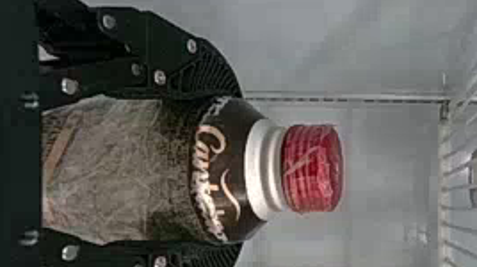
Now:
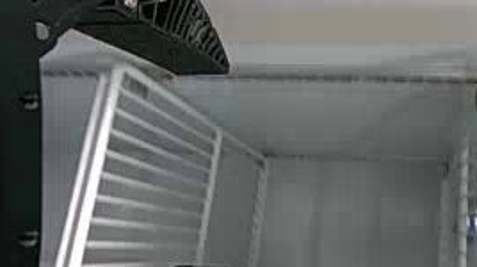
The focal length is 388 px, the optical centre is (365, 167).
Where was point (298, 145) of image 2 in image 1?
hidden
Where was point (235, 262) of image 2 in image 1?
hidden
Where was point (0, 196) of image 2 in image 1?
on the gripper
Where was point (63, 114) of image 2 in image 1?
out of view
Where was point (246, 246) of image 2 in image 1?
hidden
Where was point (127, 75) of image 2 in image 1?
out of view
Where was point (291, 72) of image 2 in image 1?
out of view
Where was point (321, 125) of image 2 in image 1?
[253, 31]
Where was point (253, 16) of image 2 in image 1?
out of view
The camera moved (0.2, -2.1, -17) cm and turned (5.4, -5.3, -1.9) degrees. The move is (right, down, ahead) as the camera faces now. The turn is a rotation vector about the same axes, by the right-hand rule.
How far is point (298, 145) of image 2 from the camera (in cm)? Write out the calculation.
In image 1: hidden, so can't triangulate
Depth by eye ~ 53.2 cm
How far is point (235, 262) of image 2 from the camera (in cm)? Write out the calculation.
In image 1: hidden, so can't triangulate
Depth by eye ~ 57.0 cm
